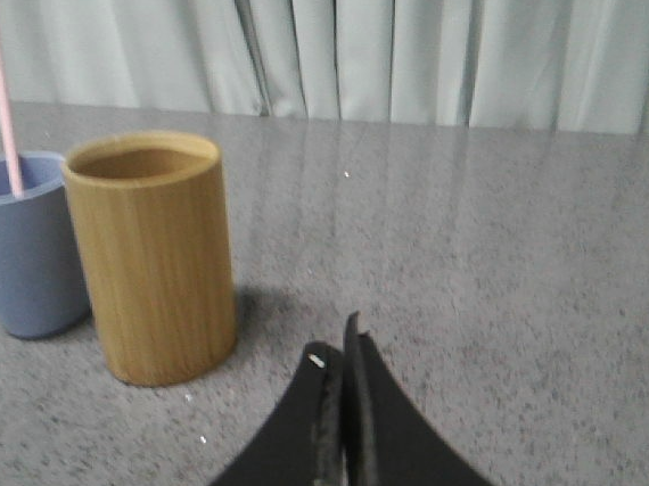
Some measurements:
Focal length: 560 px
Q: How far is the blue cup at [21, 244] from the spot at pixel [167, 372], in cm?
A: 11.2cm
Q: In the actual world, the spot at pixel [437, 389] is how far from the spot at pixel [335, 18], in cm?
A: 56.6cm
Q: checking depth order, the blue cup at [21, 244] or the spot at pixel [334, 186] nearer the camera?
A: the blue cup at [21, 244]
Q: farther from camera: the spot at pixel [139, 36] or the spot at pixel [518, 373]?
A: the spot at pixel [139, 36]
